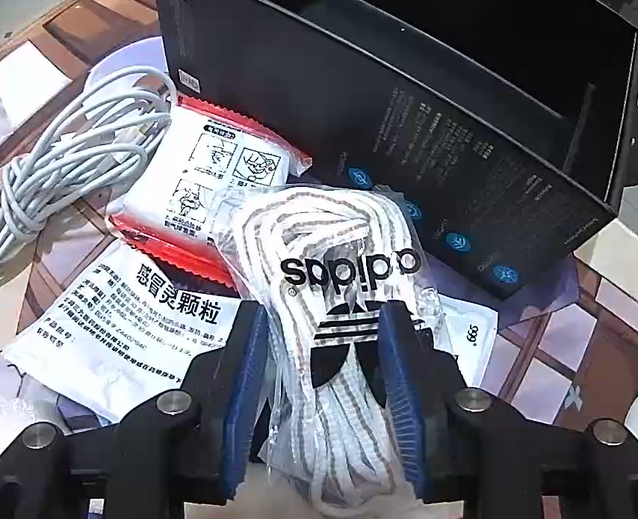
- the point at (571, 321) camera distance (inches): 6.8
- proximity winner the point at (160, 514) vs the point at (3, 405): point at (160, 514)
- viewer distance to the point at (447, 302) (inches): 6.5
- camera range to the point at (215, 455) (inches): 2.8
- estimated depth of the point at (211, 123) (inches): 6.3
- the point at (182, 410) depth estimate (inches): 3.0
